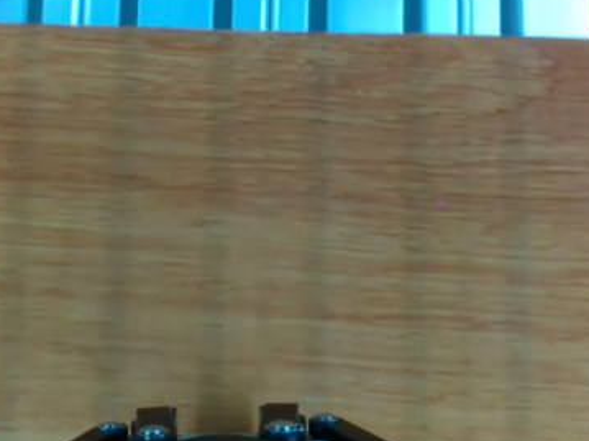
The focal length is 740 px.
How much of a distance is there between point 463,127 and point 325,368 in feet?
0.37

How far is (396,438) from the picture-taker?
0.29 m

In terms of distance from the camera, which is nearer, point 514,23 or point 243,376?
point 243,376

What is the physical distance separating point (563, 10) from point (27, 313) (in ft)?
0.84

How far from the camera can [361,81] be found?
312 millimetres

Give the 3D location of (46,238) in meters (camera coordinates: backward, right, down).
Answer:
(-0.292, -0.100, 0.007)

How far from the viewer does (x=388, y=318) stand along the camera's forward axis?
0.985ft

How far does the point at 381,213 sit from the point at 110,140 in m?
0.12

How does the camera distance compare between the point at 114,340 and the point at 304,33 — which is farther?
the point at 304,33

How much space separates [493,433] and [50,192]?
20.0cm

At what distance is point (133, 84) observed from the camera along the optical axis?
0.30 m

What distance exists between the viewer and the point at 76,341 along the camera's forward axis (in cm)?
28.8

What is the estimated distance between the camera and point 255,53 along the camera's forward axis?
31.0 centimetres

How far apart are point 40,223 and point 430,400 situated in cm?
17.1

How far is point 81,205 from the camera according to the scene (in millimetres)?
295

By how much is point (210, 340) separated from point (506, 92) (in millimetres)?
158

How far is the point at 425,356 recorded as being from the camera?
30.0cm

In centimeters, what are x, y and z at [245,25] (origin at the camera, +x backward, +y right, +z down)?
(-31.4, -2.1, -8.3)

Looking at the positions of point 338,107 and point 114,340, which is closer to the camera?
point 114,340

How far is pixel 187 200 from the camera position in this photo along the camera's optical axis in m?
0.30

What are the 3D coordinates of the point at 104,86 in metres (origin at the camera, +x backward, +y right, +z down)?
(-0.302, -0.079, -0.056)
